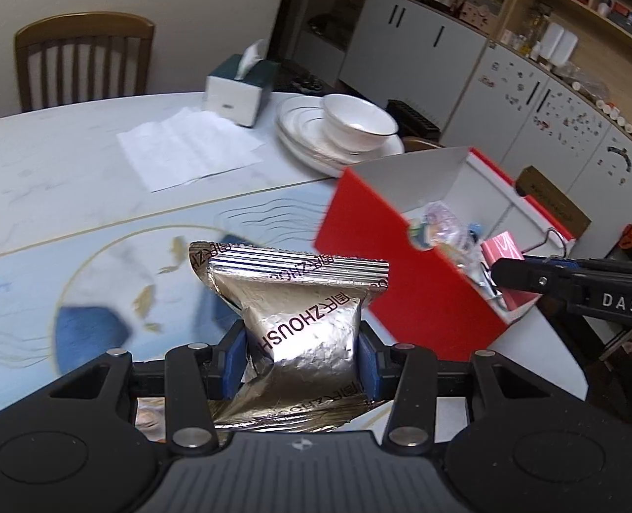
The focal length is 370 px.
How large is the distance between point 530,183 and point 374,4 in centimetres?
161.2

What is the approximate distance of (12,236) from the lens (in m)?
0.288

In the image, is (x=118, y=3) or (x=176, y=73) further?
(x=176, y=73)

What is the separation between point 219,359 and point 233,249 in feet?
0.212

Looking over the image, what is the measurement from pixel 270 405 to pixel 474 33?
224.5 cm

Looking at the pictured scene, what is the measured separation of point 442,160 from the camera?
0.478 m

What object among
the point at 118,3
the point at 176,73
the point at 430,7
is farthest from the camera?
the point at 430,7

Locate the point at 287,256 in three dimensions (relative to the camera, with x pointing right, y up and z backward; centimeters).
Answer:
(-1.2, 0.0, -16.3)

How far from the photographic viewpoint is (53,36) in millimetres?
729

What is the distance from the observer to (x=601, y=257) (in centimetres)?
148.9

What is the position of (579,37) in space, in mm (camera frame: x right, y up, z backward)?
(1517, 1209, -1415)

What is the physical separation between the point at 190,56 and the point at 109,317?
116.3 cm

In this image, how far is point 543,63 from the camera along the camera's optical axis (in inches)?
63.30

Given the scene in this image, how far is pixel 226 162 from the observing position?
1.555 ft

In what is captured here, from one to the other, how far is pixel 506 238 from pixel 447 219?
0.226 meters

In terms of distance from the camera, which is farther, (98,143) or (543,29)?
(543,29)

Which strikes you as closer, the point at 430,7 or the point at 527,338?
the point at 527,338

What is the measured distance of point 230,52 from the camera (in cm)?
120.1

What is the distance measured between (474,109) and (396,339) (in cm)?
194.5

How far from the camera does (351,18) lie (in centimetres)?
233.3

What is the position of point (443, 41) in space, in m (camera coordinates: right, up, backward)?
(0.781, 1.274, -1.852)

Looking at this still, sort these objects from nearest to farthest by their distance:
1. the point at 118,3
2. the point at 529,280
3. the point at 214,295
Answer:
the point at 529,280
the point at 214,295
the point at 118,3

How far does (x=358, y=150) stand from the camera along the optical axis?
51.0cm
